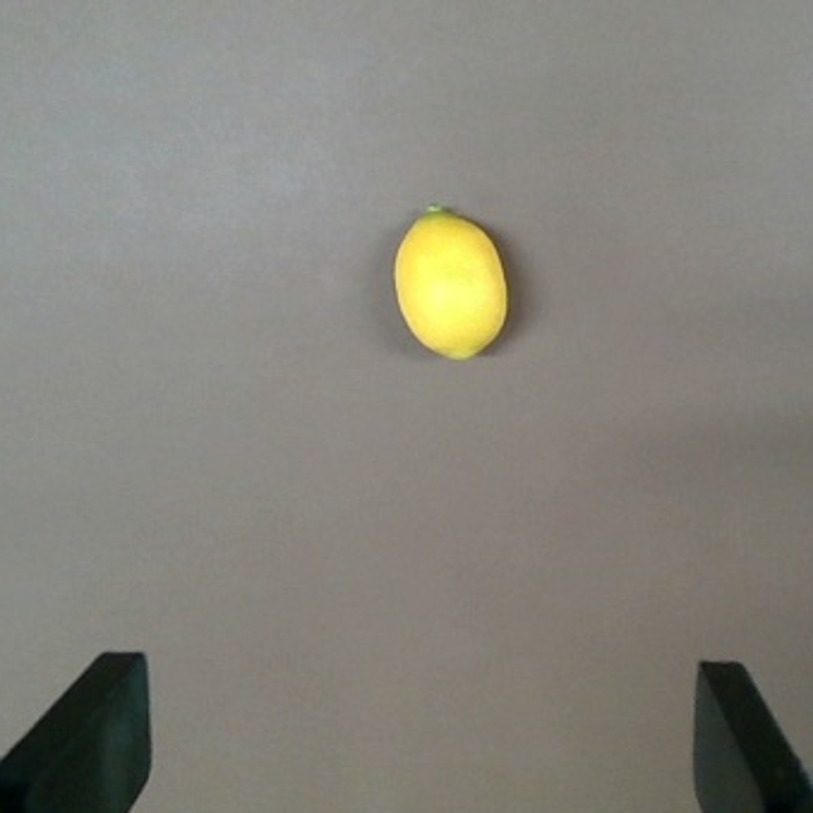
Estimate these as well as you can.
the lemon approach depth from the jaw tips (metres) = 0.38
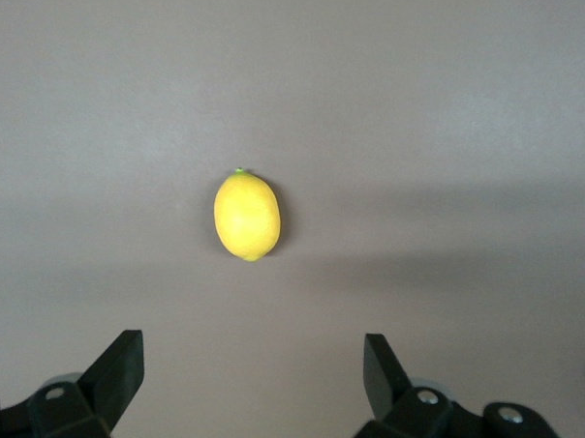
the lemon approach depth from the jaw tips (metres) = 0.19
